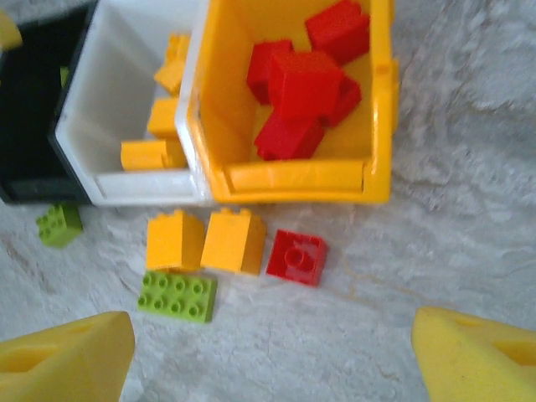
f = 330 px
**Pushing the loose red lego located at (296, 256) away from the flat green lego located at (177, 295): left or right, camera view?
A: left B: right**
B: right

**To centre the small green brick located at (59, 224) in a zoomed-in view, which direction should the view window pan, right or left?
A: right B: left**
B: left

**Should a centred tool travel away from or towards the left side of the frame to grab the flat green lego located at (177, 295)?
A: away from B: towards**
B: towards

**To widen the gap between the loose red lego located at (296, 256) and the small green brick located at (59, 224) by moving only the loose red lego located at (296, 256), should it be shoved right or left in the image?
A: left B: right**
B: right

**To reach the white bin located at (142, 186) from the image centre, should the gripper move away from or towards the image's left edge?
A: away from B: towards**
B: towards

